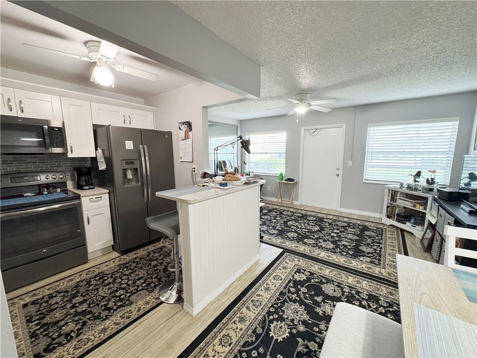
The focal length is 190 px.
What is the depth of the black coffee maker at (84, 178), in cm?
265.4
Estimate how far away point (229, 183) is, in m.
2.018
